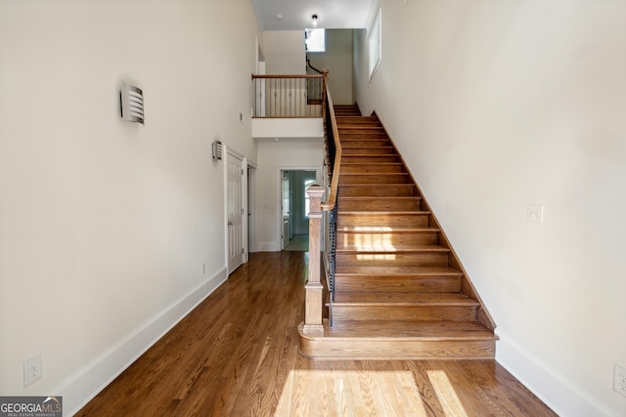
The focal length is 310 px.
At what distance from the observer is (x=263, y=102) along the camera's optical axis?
21.7 ft

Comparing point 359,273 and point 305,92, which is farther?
point 305,92

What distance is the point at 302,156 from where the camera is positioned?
21.9 feet

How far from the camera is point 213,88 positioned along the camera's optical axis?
152 inches

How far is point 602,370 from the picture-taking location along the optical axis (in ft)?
4.90

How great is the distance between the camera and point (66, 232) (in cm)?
162

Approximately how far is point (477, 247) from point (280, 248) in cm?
483

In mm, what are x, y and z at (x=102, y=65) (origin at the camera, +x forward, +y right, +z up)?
(1873, -1288, 873)

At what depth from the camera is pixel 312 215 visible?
2316 millimetres

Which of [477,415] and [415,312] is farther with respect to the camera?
[415,312]

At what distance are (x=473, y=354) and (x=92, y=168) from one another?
2.85 m

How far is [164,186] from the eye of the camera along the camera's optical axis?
2.67m

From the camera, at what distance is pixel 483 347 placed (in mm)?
2266

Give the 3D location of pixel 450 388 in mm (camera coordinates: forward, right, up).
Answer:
(1915, 859, -1124)

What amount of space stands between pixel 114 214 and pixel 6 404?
3.47 ft

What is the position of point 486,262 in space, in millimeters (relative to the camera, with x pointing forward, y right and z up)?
(2420, 1371, -425)

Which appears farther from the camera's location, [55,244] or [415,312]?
[415,312]

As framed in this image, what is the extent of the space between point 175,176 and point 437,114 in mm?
2740

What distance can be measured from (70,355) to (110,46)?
72.8 inches

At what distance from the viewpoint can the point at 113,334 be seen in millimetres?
2000

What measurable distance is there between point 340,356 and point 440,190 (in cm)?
201

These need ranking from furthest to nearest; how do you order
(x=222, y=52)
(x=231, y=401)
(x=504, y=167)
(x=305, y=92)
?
(x=305, y=92), (x=222, y=52), (x=504, y=167), (x=231, y=401)

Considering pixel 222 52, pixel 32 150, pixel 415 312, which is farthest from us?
pixel 222 52
